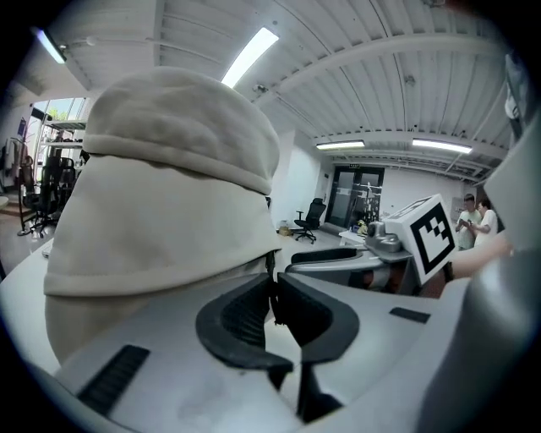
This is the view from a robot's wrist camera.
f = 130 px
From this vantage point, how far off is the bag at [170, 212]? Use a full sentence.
The z-distance from the camera to the bag at [170, 212] is 96 millimetres.
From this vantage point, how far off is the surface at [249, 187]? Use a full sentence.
The z-distance from the camera to the surface at [249, 187] is 178 millimetres.
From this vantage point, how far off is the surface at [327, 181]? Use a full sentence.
The z-distance from the camera to the surface at [327, 181] is 4400 millimetres.
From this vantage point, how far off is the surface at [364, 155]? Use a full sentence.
The z-distance from the camera to the surface at [364, 155] is 3132 millimetres.
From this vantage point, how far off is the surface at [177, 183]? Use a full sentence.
The z-distance from the camera to the surface at [177, 183] is 110 millimetres.
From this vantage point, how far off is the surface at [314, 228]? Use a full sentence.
The z-distance from the camera to the surface at [314, 228] is 3125 millimetres.
